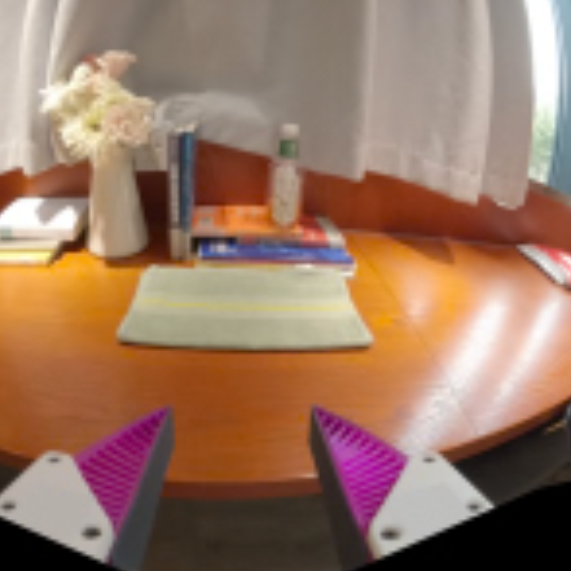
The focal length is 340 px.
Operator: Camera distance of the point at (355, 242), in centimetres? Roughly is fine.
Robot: 78
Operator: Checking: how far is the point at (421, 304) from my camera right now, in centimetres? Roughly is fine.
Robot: 58
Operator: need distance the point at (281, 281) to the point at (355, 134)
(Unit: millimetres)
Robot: 305
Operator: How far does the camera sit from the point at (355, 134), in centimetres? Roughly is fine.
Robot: 58
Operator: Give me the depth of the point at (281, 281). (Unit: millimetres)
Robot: 573
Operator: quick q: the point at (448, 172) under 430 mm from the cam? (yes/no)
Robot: no
